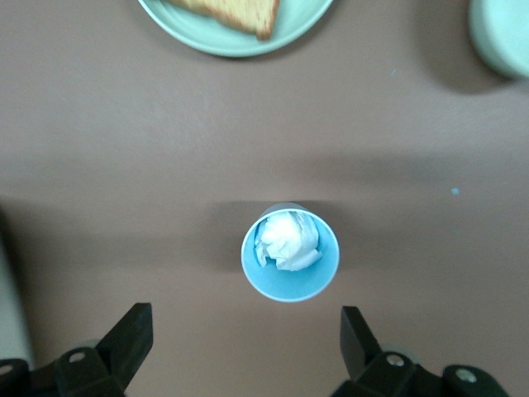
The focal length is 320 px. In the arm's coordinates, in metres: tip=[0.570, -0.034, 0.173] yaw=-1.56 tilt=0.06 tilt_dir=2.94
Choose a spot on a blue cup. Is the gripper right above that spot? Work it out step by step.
Blue cup: pixel (283, 285)
Where the gripper would land: (257, 248)
Gap right in the image ~ 0.023 m
Gap up in the image ~ -0.027 m
Image right, in the arm's axes = (cos(yaw), sin(yaw)) = (cos(-1.56), sin(-1.56)) = (0.011, -1.000)
Image up, in the arm's axes = (-sin(yaw), cos(yaw)) = (1.000, 0.011)
Move = gap right * image right + gap up * image up = 0.023 * (0.011, -1.000) + (-0.027) * (1.000, 0.011) = (-0.027, -0.023) m
Goal = tip + move = (0.570, -0.034) + (-0.027, -0.023) = (0.543, -0.057) m
Distance to move = sqrt((-0.027)**2 + (-0.023)**2) = 0.035 m
Lined up (within 0.02 m)? 0.035 >= 0.02, so no
